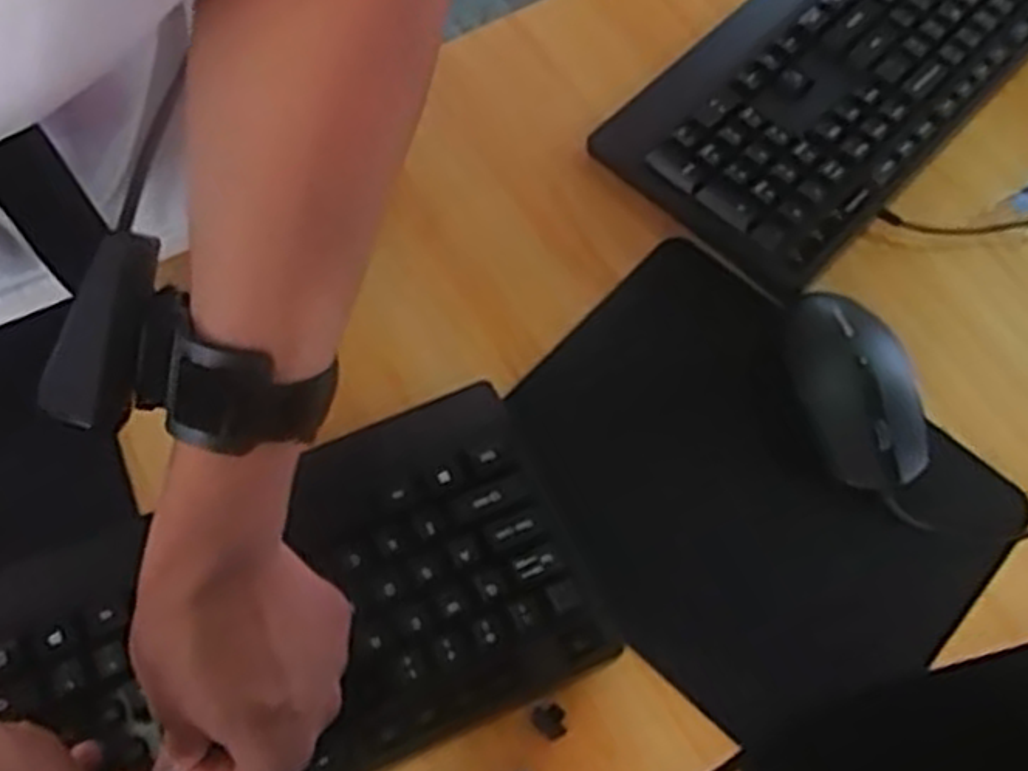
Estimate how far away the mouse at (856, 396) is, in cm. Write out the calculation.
Endpoints: (810, 292), (893, 498)
Actual size ≈ 11.5 cm
Size in pixels = √((893 − 810)² + (498 − 292)²) = 222 px
Focal length ≈ 1050 px
Depth = focal length × actual size / size in pixels = 1050 × 11.5 / 222 = 54.4 cm
